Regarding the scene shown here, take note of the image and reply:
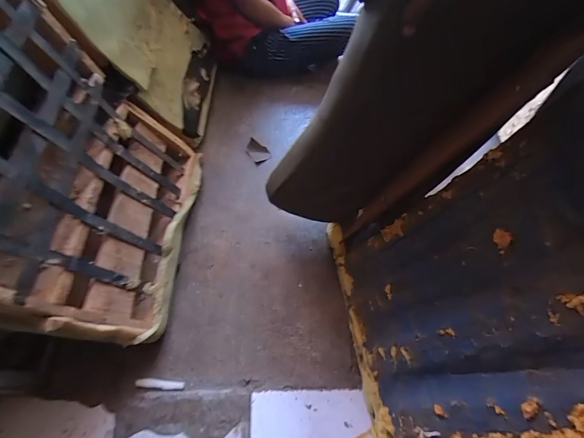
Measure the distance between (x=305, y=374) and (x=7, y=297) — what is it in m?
0.603

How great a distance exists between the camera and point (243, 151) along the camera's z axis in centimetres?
105.9

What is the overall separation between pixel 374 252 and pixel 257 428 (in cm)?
46.2

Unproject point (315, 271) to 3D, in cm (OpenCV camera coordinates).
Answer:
(6.4, 14.2, 87.3)

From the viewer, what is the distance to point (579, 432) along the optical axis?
0.377m

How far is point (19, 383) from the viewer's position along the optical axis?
0.667 meters

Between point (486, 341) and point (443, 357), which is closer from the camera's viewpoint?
point (486, 341)

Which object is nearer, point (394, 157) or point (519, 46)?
point (519, 46)

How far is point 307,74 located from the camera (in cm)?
119.2

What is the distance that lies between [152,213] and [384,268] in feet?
1.938

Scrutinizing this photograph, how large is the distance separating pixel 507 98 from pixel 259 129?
2.471 ft

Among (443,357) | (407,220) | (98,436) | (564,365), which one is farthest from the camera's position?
(98,436)

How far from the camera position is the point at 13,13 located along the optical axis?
1.889ft

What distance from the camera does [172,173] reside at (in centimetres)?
95.2

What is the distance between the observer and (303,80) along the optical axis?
3.940 feet

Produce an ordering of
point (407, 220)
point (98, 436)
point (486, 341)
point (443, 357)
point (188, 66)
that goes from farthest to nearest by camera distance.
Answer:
point (188, 66)
point (98, 436)
point (407, 220)
point (443, 357)
point (486, 341)

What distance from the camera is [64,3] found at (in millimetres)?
676

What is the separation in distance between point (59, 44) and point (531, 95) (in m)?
0.867

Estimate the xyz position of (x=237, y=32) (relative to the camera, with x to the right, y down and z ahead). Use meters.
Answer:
(-0.178, -0.610, 1.067)

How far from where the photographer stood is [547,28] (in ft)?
1.399

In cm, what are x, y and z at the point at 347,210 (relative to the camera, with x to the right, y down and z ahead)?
(13.6, -2.0, 79.8)

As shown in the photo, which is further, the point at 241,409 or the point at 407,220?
the point at 241,409

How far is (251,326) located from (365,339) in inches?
11.01
